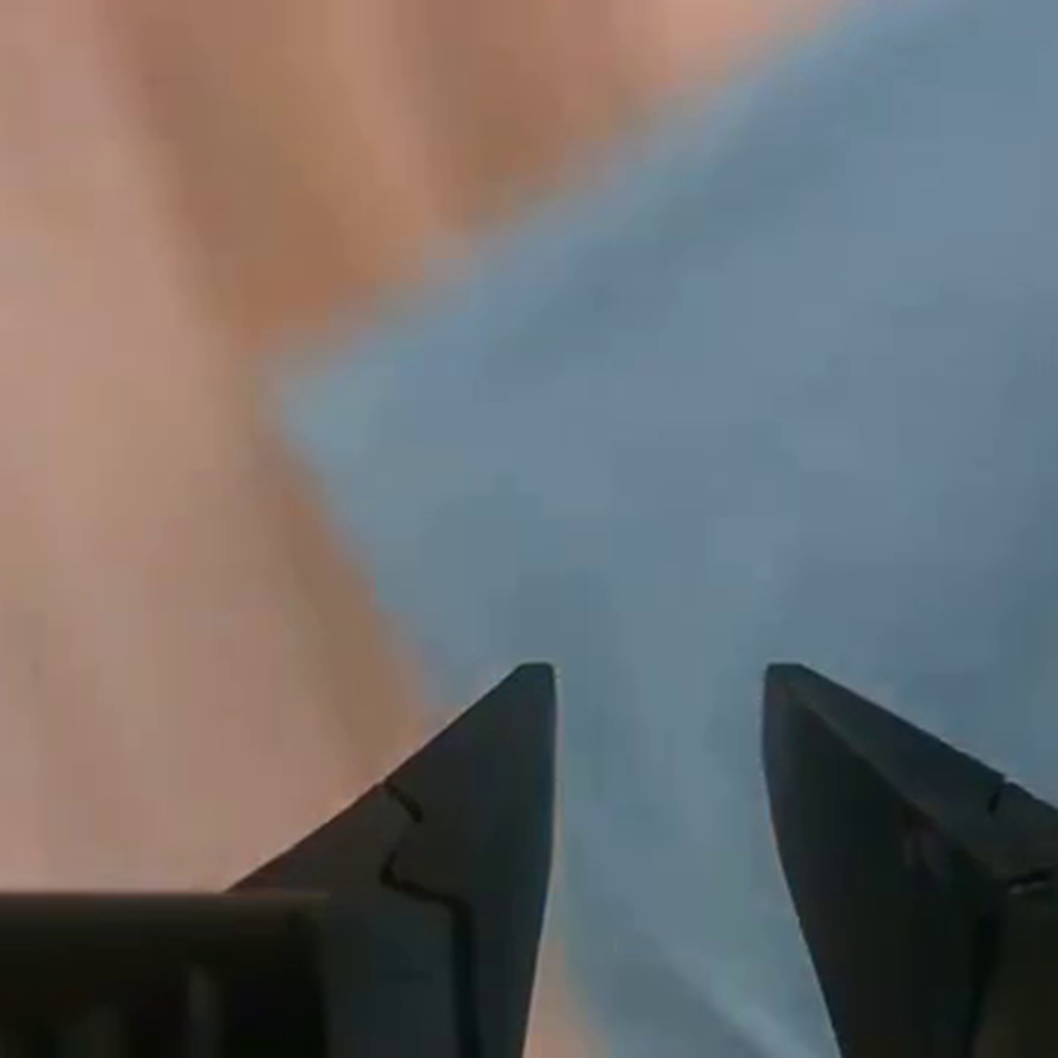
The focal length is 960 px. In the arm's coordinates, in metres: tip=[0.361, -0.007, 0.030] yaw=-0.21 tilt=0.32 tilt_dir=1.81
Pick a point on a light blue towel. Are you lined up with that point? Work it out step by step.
Light blue towel: at (965, 398)
Spot straight below the gripper: (672, 637)
Error right in the image: about 0.043 m
Error up in the image: about 0.038 m
Image right, in the arm's axes = (cos(yaw), sin(yaw)) = (cos(-0.21), sin(-0.21)) = (0.978, -0.208)
Image up, in the arm's axes = (-sin(yaw), cos(yaw)) = (0.208, 0.978)
Move = error right * image right + error up * image up = 0.043 * (0.978, -0.208) + 0.038 * (0.208, 0.978) = (0.050, 0.028) m
Goal = tip + move = (0.361, -0.007) + (0.050, 0.028) = (0.411, 0.021) m
Distance to move = sqrt(0.050^2 + 0.028^2) = 0.057 m
Lined up (within 0.02 m)? 0.057 >= 0.02, so no
